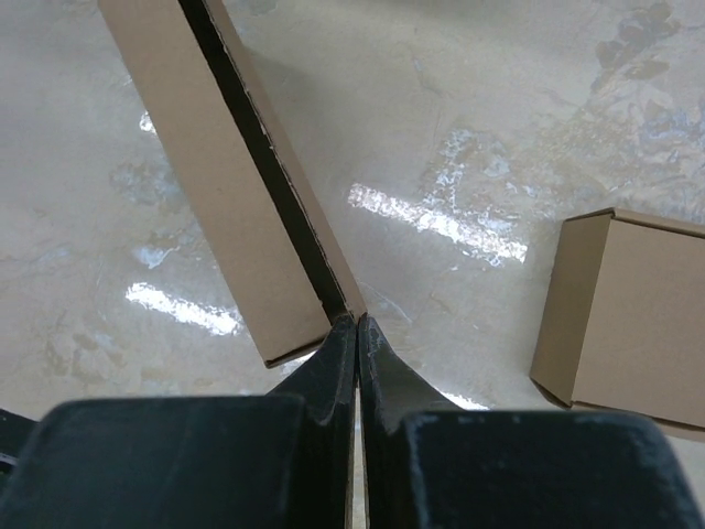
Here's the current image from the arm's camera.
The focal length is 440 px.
depth check: pixel (47, 133) beyond the small brown cardboard cube located at (633, 320)? True or false?
true
Distance between pixel (660, 303) and pixel (398, 23) please
Roughly is fine.
0.24 metres
What depth would a depth sensor at the camera report for pixel (310, 110)? Roughly is fine.
0.30 metres
So which is further, pixel (600, 382) or pixel (63, 378)?
pixel (63, 378)
Find the distance between pixel (398, 23) and the camera. Roughly is fine.
0.29 metres
